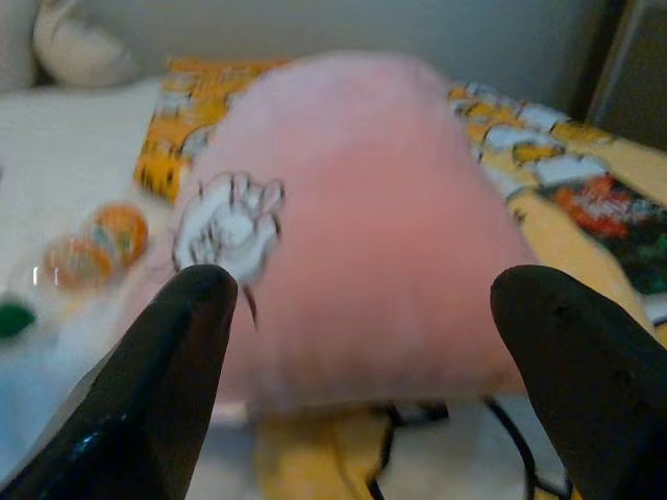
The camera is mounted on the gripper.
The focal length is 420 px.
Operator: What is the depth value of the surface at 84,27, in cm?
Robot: Maybe 102.3 cm.
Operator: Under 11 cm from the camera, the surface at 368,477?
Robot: no
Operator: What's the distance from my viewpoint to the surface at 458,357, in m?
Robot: Depth: 0.189 m.
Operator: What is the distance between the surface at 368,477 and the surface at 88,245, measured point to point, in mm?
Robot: Around 306 mm.
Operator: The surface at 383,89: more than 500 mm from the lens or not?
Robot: no
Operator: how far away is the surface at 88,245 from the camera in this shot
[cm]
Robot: Maybe 37.6 cm.
